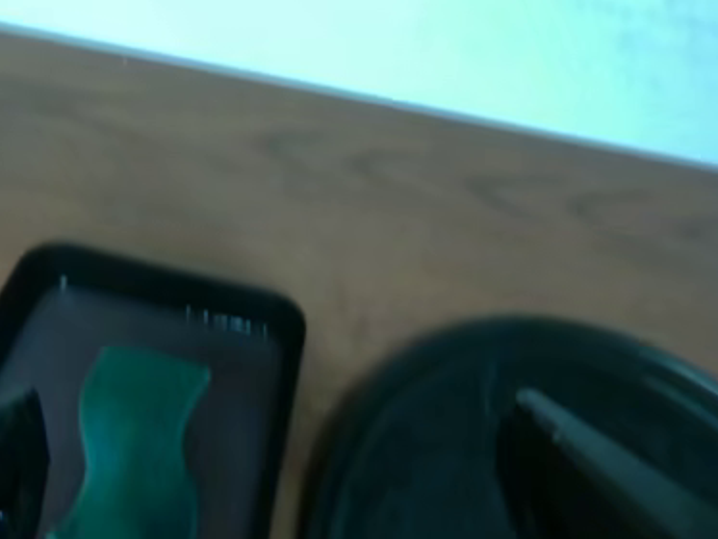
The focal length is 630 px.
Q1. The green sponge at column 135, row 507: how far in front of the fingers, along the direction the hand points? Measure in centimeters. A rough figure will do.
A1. 14 centimeters.

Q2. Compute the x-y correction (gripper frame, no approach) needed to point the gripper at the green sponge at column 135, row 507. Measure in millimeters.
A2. 69 millimeters to the left, 204 millimeters down.

